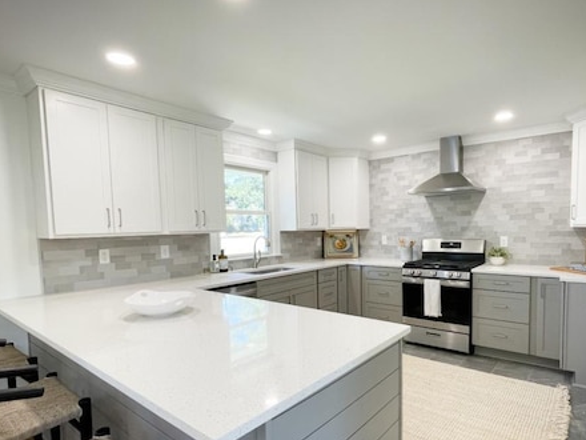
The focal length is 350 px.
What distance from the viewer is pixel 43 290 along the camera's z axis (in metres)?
2.73

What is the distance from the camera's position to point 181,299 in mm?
1895

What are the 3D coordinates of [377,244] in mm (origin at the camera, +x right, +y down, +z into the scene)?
(1237, 365, 4899)

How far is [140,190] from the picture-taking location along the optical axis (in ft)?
9.75

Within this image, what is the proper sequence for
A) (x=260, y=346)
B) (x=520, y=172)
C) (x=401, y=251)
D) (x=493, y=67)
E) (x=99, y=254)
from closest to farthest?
(x=260, y=346) → (x=493, y=67) → (x=99, y=254) → (x=520, y=172) → (x=401, y=251)

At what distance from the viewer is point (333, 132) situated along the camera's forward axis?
4004 mm

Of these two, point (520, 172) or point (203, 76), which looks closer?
point (203, 76)

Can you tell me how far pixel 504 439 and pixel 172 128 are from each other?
11.1 ft

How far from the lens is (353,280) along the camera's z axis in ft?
14.4

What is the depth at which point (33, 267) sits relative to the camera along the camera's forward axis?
2.73 meters

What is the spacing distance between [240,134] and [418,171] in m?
2.30

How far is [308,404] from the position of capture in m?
0.99

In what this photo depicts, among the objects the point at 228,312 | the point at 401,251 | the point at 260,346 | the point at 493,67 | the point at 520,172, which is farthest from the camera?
the point at 401,251

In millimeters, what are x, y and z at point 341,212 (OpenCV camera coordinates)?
(699, -86, 4810)

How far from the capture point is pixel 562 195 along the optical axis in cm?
336

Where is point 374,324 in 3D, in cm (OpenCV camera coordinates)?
(38, 48, 152)

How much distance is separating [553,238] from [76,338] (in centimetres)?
409

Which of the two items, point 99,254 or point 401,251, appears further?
point 401,251

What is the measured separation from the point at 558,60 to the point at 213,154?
2795 mm

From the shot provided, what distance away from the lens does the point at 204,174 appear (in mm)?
3392

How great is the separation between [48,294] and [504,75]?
11.8 feet

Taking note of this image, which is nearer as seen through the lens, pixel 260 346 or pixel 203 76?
pixel 260 346

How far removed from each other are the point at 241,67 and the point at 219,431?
2.19m
